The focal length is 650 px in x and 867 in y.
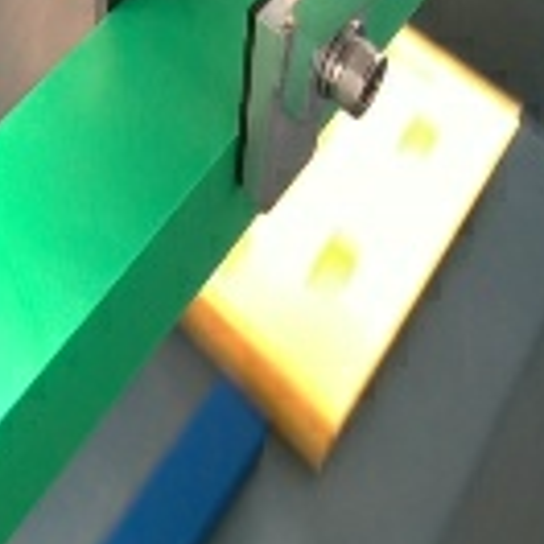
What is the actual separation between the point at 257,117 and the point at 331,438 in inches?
10.90

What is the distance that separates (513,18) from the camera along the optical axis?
1.701 feet

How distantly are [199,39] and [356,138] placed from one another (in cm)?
32.4

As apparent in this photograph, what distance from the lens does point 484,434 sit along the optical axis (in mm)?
442

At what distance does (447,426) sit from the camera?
0.441 metres

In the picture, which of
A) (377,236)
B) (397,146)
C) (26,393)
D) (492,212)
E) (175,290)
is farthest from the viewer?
(492,212)

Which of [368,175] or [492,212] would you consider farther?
[492,212]

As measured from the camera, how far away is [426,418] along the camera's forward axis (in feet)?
1.446

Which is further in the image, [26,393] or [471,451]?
[471,451]

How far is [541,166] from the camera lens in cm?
53.7

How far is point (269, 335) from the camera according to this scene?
0.385 meters

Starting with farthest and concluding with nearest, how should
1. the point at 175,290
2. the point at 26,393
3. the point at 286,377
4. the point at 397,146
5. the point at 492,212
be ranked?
the point at 492,212 → the point at 397,146 → the point at 286,377 → the point at 175,290 → the point at 26,393

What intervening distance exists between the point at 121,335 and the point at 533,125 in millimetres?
494

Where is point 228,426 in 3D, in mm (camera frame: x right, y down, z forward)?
(-26, 68, 380)

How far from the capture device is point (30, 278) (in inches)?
4.47

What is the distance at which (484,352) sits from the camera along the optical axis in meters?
0.466

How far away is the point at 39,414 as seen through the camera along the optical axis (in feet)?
0.371

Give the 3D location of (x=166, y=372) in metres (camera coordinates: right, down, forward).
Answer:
(-0.070, 0.050, 0.425)

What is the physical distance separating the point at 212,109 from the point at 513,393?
374 mm

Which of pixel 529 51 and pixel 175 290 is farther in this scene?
pixel 529 51

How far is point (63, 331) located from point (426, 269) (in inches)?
13.16

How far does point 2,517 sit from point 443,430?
36.0 cm

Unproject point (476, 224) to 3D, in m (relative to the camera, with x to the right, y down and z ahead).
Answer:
(0.149, -0.027, 0.507)
